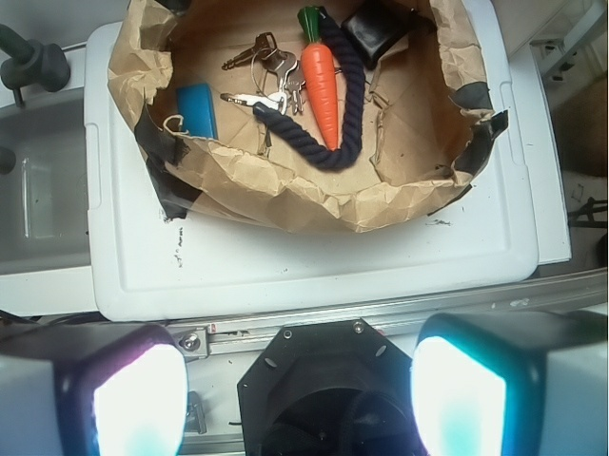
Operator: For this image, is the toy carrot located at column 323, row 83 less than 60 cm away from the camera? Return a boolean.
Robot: true
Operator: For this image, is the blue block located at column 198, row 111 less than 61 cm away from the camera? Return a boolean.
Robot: true
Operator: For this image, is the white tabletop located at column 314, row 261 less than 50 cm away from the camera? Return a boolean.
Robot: true
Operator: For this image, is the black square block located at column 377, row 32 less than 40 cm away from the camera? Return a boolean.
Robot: true
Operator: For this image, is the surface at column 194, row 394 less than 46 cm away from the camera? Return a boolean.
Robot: true
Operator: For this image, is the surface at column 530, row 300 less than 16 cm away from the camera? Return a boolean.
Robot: false
